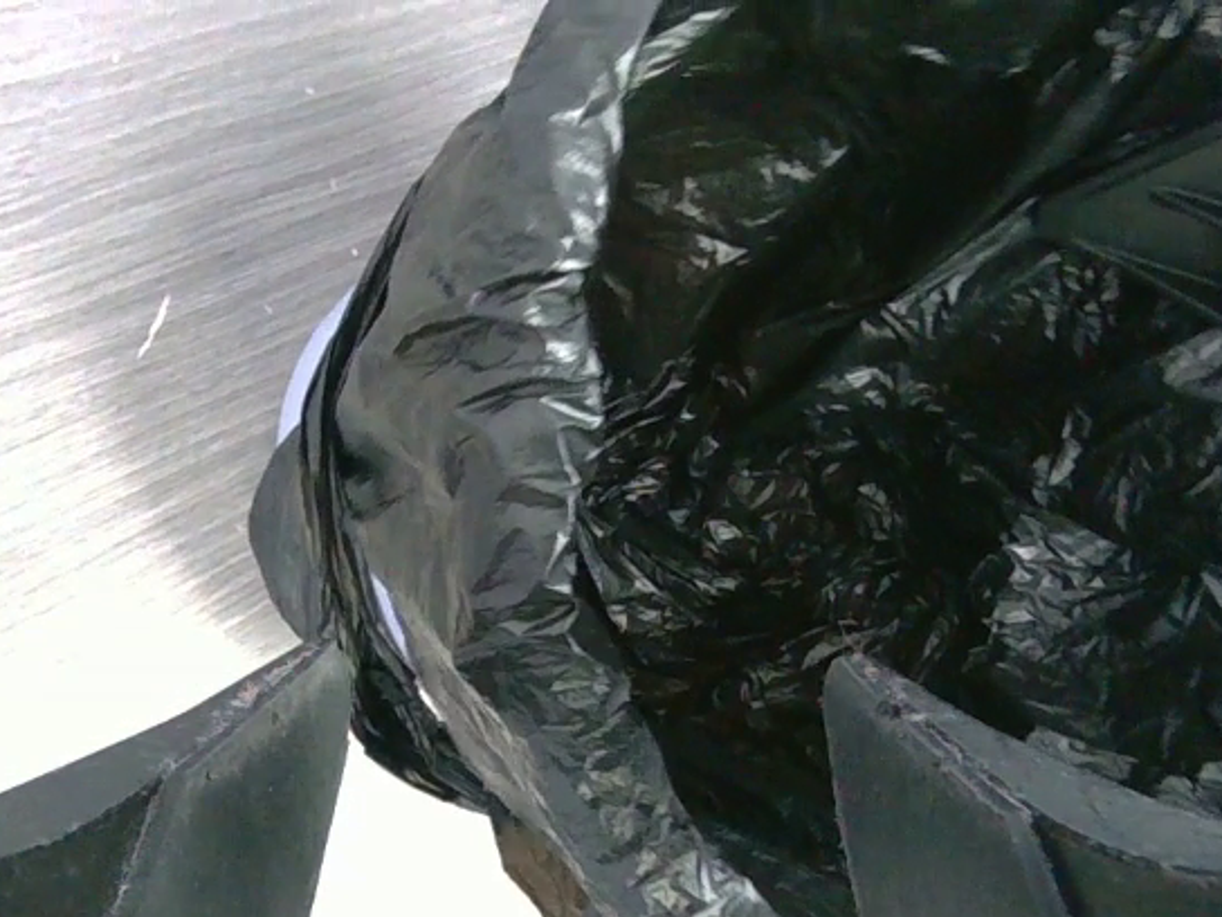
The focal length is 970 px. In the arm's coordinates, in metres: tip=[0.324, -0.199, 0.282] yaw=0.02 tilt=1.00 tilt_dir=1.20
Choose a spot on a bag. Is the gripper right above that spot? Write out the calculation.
Bag: at (749, 425)
Where the gripper would land: (570, 659)
Gap right in the image ≈ 0.172 m
Gap up in the image ≈ 0.071 m
Image right, in the arm's axes = (cos(yaw), sin(yaw)) = (cos(0.02), sin(0.02)) = (1.000, 0.020)
Image up, in the arm's axes = (-sin(yaw), cos(yaw)) = (-0.020, 1.000)
Move = gap right · image right + gap up · image up = 0.172 · (1.000, 0.020) + 0.071 · (-0.020, 1.000) = (0.171, 0.074) m
New position = tip + move = (0.324, -0.199) + (0.171, 0.074) = (0.495, -0.125) m
Length of the move = √(0.171² + 0.074²) = 0.186 m
Lined up (within 0.02 m)? 0.186 ≥ 0.02, so no
